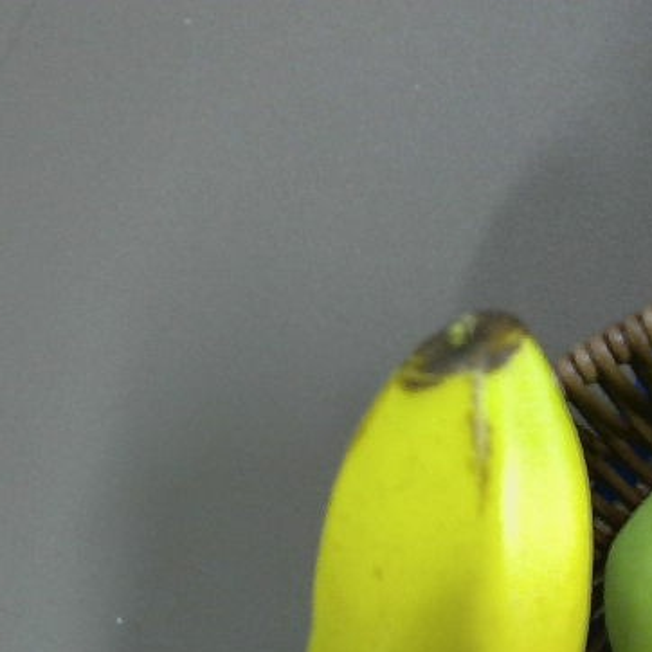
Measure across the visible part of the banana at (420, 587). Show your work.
True size: about 3.8 cm
Edges: (316, 581), (588, 597)
Size in the image = sqrt((588 - 316)^2 + (597 - 581)^2) = 272 px
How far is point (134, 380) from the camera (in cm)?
21.1
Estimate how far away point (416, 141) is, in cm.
18.8
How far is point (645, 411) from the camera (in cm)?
16.0
